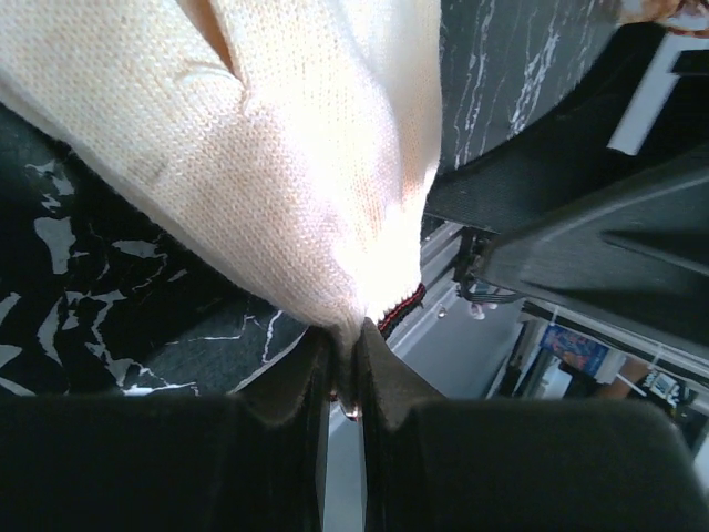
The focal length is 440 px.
[request] which is nearer, the spot at pixel column 667, row 247 or the spot at pixel column 472, row 340
[reply] spot at pixel column 667, row 247
[request] Where along the depth axis is the spot at pixel column 604, row 295, counting from the camera? Give it in cm. No need to be exact. Leave out the unit.
[reply] 13
[request] Depth estimate for the spot at pixel column 187, row 345, please. Give it in cm. No need to be exact. Leave out the unit.
[reply] 14
